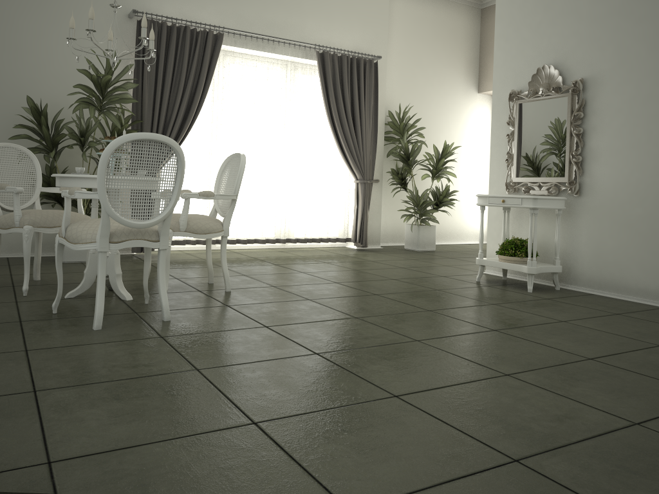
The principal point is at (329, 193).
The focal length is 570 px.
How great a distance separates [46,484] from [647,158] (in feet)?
14.7

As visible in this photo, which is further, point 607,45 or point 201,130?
point 201,130

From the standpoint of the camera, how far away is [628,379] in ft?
8.18

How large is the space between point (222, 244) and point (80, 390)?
2167 millimetres

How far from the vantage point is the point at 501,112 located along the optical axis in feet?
18.8

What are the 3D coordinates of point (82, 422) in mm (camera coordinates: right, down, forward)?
(-802, 744, 1841)

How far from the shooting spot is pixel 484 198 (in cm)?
518

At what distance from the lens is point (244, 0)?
6978 mm

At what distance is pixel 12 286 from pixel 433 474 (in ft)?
12.0

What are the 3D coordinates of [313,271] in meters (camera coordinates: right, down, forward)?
(-0.15, 0.76, 5.48)

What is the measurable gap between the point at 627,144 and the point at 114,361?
161 inches

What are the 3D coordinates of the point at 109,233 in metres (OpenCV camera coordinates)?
(-1.19, 0.21, 3.06)

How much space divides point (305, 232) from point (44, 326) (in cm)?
448

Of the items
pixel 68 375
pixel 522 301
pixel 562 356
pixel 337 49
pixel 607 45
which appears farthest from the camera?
pixel 337 49

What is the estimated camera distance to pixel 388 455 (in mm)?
1692

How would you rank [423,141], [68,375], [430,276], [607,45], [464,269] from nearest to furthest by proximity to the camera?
[68,375], [607,45], [430,276], [464,269], [423,141]

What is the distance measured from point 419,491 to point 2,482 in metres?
1.08

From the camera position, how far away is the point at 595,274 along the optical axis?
4785mm

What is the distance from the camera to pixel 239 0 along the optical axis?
22.8 ft

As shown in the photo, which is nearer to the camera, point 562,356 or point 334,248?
point 562,356

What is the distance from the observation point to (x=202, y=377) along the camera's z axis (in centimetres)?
232

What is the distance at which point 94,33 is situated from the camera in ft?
20.1

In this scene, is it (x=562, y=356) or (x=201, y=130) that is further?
(x=201, y=130)
